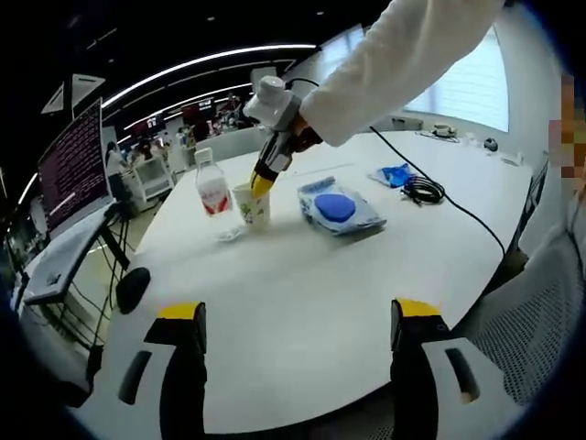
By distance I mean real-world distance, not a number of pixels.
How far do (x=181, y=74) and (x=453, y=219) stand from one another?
5829 mm

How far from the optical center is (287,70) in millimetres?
5035

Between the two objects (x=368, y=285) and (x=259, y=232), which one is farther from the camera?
(x=259, y=232)

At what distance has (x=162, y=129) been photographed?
2616 mm

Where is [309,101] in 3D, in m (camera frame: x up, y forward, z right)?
(0.166, 0.239, 0.015)

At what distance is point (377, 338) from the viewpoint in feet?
0.544

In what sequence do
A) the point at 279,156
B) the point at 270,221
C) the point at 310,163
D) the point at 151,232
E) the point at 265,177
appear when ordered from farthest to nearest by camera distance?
1. the point at 310,163
2. the point at 151,232
3. the point at 270,221
4. the point at 265,177
5. the point at 279,156

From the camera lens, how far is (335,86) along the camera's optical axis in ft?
0.692

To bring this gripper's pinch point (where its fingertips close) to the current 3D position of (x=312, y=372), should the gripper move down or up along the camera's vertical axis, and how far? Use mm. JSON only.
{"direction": "down", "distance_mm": 102}

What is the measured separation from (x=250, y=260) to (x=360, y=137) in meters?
1.148

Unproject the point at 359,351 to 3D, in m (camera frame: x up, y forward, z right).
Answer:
(-0.137, 0.158, 0.063)

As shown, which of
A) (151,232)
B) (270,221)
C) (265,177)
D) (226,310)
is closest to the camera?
(226,310)

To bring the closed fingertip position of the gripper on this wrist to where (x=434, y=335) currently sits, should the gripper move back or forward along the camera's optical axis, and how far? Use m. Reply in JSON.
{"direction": "back", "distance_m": 0.065}

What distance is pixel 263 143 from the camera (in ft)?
3.993

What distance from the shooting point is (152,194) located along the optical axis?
2.097 m

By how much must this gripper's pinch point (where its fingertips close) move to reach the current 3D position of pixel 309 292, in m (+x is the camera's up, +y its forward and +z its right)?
(-0.046, 0.112, 0.018)

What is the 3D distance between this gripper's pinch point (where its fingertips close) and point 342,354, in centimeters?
10.7

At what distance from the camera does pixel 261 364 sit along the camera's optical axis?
158mm

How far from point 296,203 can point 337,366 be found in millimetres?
360

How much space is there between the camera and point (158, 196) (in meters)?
2.143

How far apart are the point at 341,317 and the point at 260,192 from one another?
228 mm

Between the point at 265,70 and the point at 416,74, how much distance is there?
6541 millimetres

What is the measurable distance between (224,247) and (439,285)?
0.361 m

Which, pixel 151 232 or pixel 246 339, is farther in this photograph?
pixel 151 232

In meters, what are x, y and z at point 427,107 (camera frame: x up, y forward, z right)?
(1.509, 1.882, 1.759)

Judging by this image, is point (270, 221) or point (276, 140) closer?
point (276, 140)

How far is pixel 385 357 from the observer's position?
145 millimetres
